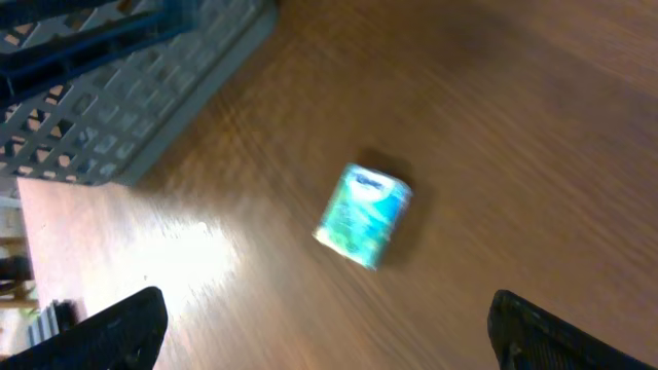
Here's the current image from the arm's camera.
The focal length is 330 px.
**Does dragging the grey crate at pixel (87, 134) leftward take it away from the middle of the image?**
yes

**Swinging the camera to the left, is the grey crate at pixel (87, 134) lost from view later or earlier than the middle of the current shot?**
later

